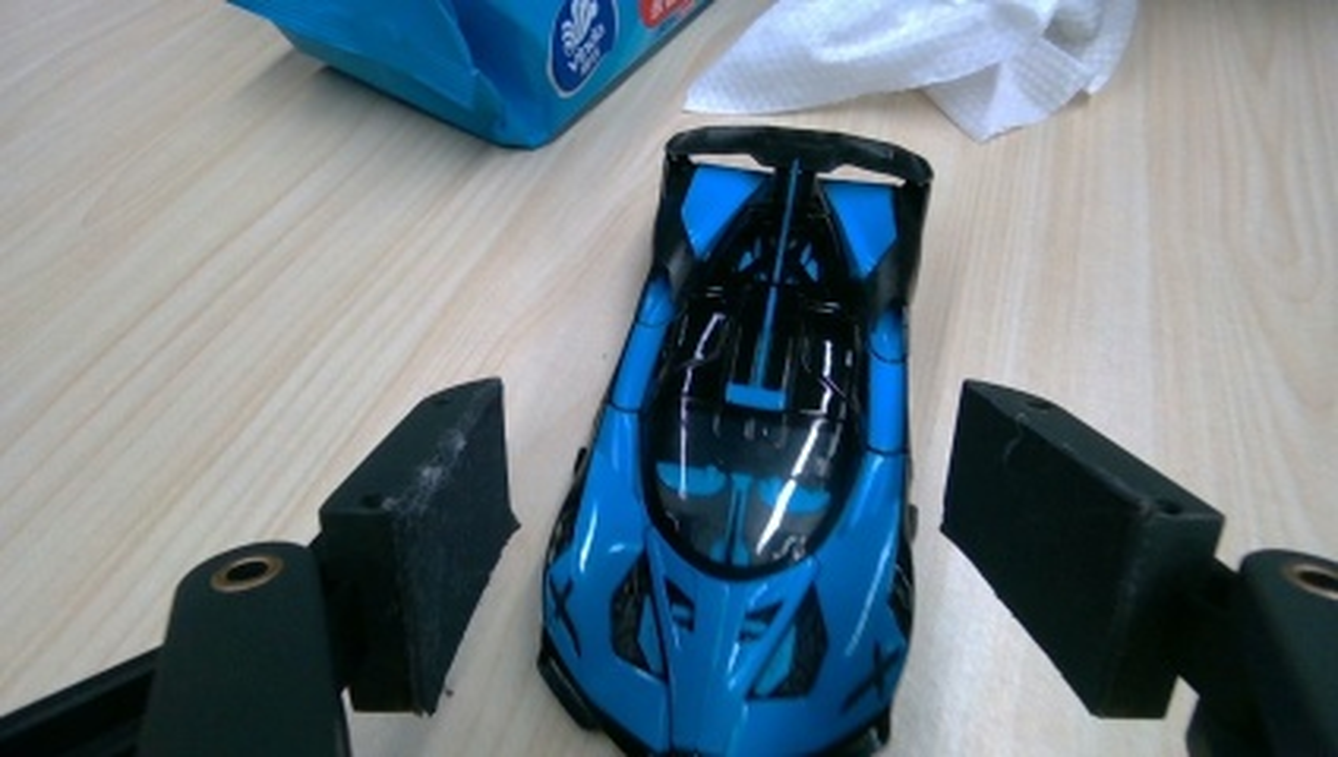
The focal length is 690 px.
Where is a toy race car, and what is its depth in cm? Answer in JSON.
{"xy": [730, 578], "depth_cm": 12.2}
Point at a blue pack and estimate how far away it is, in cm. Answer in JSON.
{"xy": [503, 64], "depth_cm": 20.5}
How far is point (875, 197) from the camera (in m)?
0.169
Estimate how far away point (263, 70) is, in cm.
26.8
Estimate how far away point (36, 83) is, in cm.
26.7
